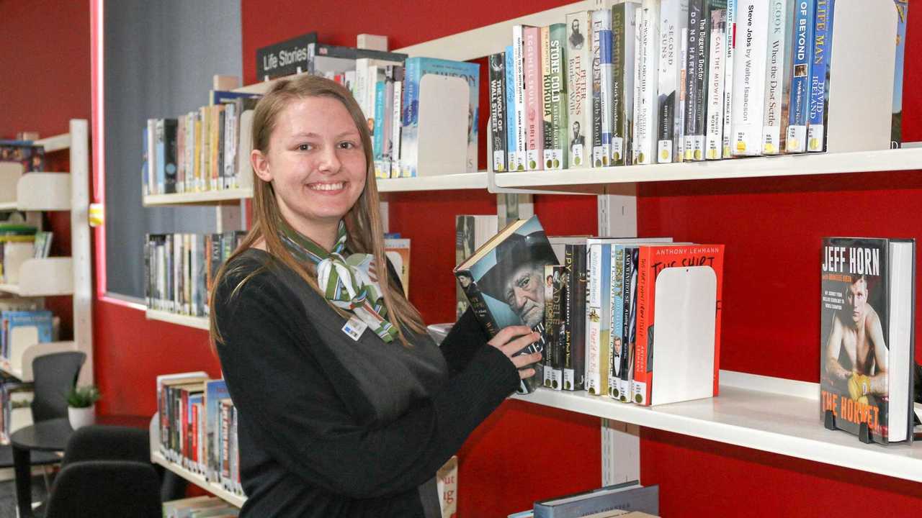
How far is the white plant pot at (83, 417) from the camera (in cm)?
393.6
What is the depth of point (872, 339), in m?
1.16
